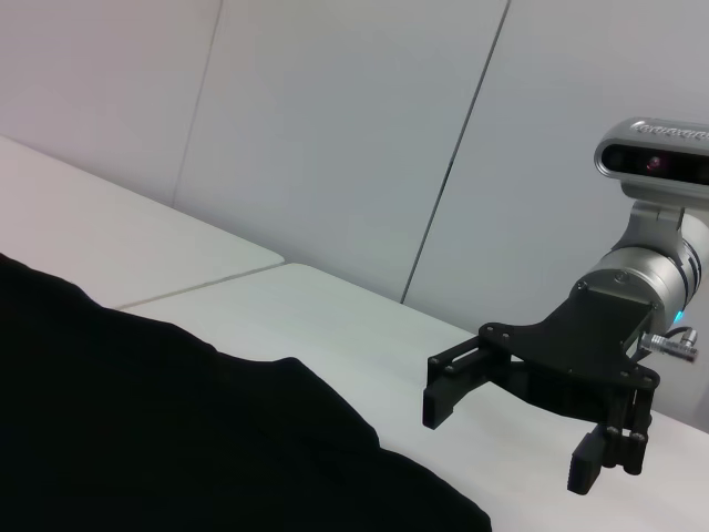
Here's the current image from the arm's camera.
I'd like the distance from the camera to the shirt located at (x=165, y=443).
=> approximately 405 mm
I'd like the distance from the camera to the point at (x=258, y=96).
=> approximately 902 mm
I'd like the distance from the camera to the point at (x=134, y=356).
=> approximately 494 mm
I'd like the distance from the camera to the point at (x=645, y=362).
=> approximately 803 mm
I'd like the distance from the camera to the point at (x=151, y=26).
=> approximately 931 mm
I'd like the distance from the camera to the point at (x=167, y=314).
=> approximately 613 mm
